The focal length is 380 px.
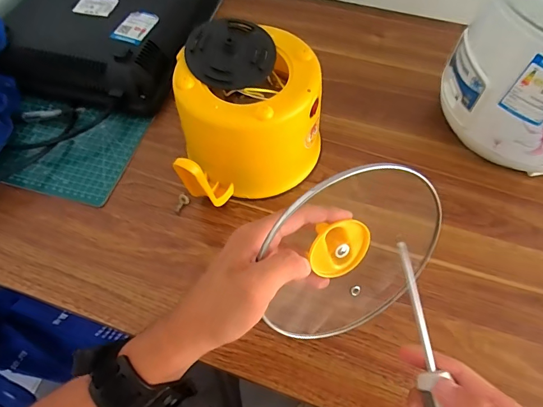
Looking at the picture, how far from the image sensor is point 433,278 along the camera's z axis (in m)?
0.400

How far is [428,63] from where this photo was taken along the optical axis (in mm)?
545

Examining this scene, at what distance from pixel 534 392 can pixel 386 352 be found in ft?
0.436

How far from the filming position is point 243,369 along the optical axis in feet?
1.190

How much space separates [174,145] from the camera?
1.598 ft

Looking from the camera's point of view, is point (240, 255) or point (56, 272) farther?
point (56, 272)

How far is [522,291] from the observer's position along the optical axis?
39.4 cm

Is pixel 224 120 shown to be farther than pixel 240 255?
Yes

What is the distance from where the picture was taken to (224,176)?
0.440 meters

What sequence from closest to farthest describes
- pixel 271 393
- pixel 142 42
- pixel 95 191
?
pixel 95 191 → pixel 142 42 → pixel 271 393

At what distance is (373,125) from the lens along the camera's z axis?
51.3 centimetres

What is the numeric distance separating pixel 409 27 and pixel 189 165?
0.462 m

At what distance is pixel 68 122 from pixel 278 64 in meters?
0.298

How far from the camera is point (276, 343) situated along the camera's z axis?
37.3 cm

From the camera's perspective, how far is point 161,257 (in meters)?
0.416

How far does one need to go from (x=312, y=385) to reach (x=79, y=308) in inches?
9.68

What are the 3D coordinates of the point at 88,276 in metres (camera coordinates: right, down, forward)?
(-0.198, 0.079, 0.411)

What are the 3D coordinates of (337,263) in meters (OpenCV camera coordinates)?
(0.055, 0.050, 0.316)

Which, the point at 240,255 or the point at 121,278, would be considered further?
the point at 121,278

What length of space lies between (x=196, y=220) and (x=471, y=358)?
31.8 centimetres

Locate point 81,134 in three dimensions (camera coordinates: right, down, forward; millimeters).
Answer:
(-252, -92, 505)

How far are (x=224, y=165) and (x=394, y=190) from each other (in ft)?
0.636

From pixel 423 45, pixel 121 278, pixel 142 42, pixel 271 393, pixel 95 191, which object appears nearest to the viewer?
pixel 121 278
